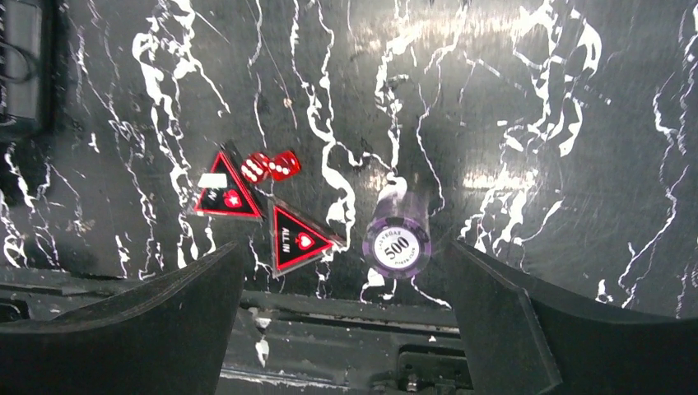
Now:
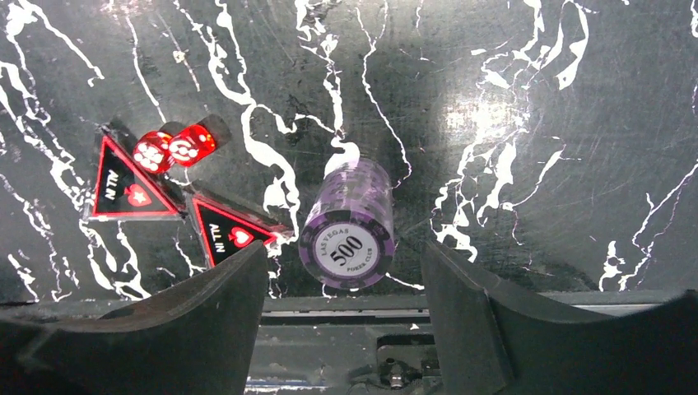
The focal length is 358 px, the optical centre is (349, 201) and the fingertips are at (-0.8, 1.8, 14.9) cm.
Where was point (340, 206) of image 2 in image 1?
[395, 215]
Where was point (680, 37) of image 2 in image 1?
[648, 129]
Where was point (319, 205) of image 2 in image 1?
[380, 214]
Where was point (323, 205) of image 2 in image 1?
[383, 214]
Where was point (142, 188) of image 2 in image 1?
[238, 194]
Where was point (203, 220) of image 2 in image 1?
[278, 224]
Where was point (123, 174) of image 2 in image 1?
[227, 181]
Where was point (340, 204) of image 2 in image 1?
[395, 214]
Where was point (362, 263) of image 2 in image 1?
[406, 259]
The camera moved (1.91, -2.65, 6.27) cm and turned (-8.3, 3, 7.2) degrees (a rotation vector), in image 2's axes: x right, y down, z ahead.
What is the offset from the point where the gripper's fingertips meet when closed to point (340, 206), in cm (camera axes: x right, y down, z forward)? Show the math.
Same point in image 1: (395, 215)
Lens distortion: small
Corrected for the turn = (395, 215) rotated by (8.3, -3, -7.2) degrees = (374, 158)
Parallax in y = 158 - 206 = -48 px
Pixels from centre = 158 - 201 = -43 px
Depth = (focal length * move down - pixels from centre * move ahead) / parallax = (358 * (-2.65) - (-43) * 6.27) / (-48) = (-948.7 - (-269.61)) / (-48) = -679.09 / (-48) = 14.1 cm
Right of the camera = (x - centre x) * depth / focal length = (340 - 349) * 14.1 / 358 = -0.4 cm
Down from the camera = (y - centre y) * depth / focal length = (206 - 201) * 14.1 / 358 = 0.2 cm
Offset = (right, down, depth) - fingertips = (-0.4, 0.2, 14.1) - (-0.8, 1.8, 14.9) = (0.4, -1.6, -0.8) cm
Would the fingertips close on that exact spot? maybe
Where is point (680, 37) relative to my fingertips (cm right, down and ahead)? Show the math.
Same point in image 1: (648, 129)
Lens distortion: small
Corrected for the turn = (648, 129) rotated by (8.3, -3, -7.2) degrees = (616, 41)
Parallax in x = 616 - 680 = -64 px
Pixels from centre = 616 - 349 = 267 px
Depth = (focal length * move right - pixels from centre * move ahead) / parallax = (358 * 1.91 - 267 * 6.27) / (-64) = (683.78 - 1674.09) / (-64) = -990.31 / (-64) = 15.5 cm
Right of the camera: about 14.5 cm
Down from the camera: about -7.1 cm
Offset = (right, down, depth) - fingertips = (14.5, -7.1, 15.5) - (-0.8, 1.8, 14.9) = (15.3, -8.9, 0.6) cm
Would the fingertips close on that exact spot? no
